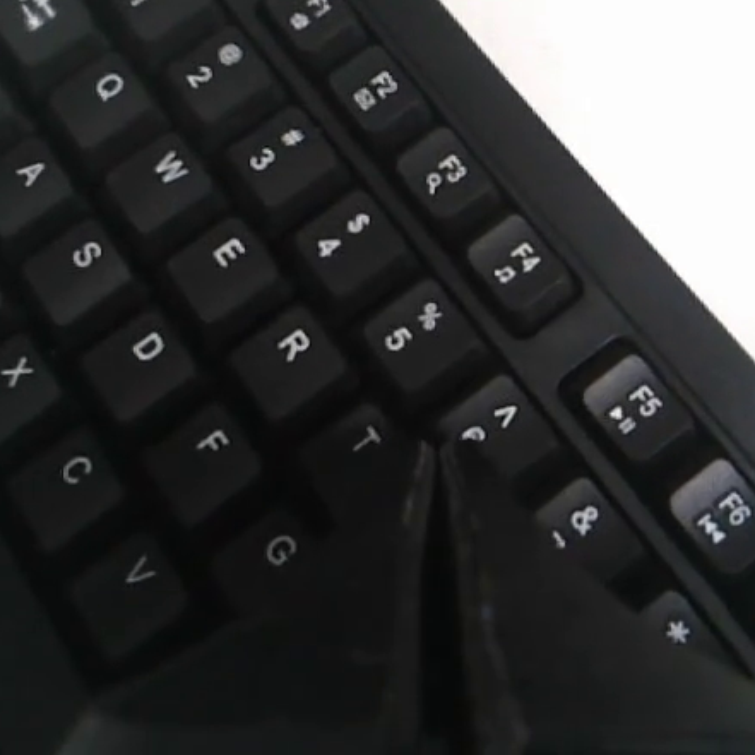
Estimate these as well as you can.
Query: vertical offset of the keyboard at (226,225) from the tool axis in the tool frame? Round it. Answer in a sentence.
Result: In the gripper frame, the vertical correction needed to align with the keyboard at (226,225) is 4 cm up.
Query: Where's the keyboard at (226,225) relative to the claw, left or right? Answer in a sentence.
Result: To line up with the keyboard at (226,225), the gripper must shift left.
Query: How deep is the keyboard at (226,225) relative to the fingertips, in the gripper's pointing direction? Round it. Answer in a sentence.
Result: The gripper's remaining advance to be level with the keyboard at (226,225) is 3 cm.
